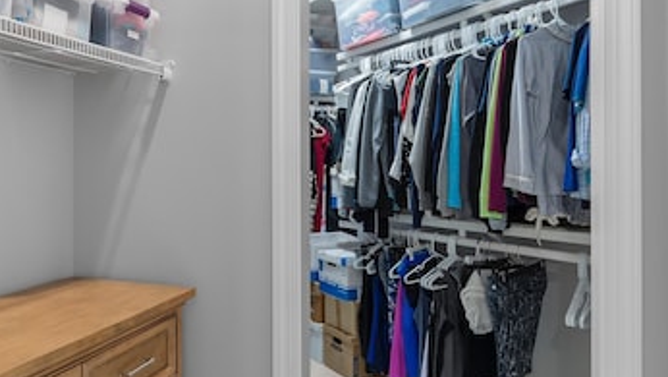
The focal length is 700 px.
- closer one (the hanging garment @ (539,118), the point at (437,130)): The hanging garment @ (539,118)
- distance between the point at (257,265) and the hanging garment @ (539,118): 1.0 metres
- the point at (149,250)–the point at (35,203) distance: 0.3 metres
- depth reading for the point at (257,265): 1.9 metres
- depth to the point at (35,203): 1.9 metres
